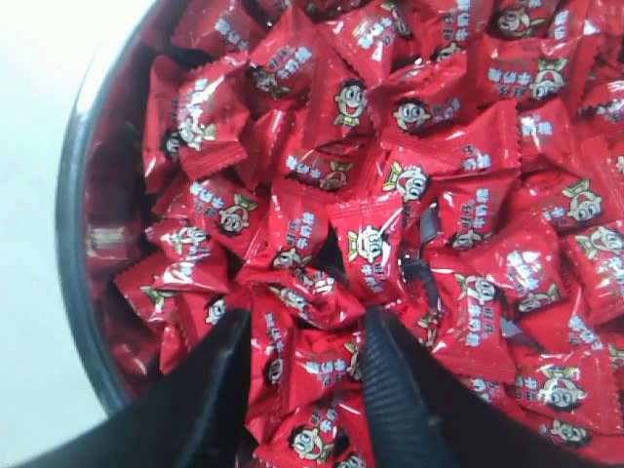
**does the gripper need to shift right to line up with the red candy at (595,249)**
Yes

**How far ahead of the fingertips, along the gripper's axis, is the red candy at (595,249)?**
~1.8 in

